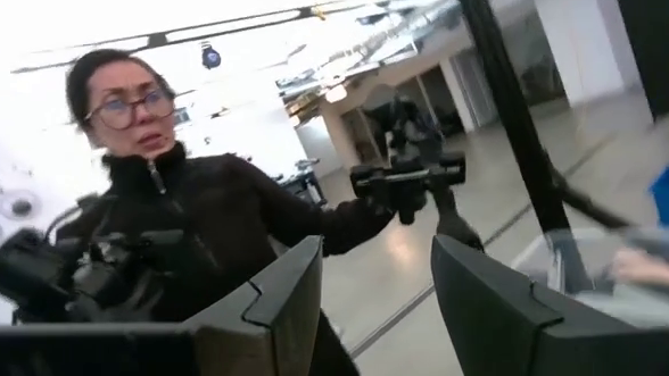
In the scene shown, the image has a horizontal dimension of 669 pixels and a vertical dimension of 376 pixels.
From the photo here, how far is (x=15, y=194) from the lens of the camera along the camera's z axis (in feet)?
6.44

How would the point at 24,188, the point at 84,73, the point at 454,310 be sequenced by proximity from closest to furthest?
1. the point at 454,310
2. the point at 84,73
3. the point at 24,188

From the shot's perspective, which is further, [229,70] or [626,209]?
[229,70]

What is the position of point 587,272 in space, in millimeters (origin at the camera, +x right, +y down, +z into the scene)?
(423, 140, 601)

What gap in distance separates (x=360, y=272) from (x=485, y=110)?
371.3cm

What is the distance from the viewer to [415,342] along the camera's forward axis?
2.14 m

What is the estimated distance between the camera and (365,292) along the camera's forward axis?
118.92 inches

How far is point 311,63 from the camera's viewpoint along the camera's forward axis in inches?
198.17

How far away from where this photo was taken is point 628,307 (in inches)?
16.00

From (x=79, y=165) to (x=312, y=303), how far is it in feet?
8.41

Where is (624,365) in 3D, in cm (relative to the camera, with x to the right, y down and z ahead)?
(3.4, 2.1, 4.2)

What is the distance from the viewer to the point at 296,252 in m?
0.09

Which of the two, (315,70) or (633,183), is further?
(315,70)

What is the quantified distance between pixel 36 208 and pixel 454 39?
5419 mm

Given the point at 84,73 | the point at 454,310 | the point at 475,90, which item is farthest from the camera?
the point at 475,90

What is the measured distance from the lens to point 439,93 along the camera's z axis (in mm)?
5791

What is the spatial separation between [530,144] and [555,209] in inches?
4.71

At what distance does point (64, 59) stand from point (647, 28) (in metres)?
4.88

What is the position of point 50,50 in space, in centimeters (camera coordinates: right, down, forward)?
(-163.0, -79.1, 210.6)

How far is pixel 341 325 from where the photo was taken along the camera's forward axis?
2667 millimetres

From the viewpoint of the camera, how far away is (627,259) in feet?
1.79

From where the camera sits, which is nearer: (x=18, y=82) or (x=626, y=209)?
(x=18, y=82)

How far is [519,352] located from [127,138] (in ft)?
2.13
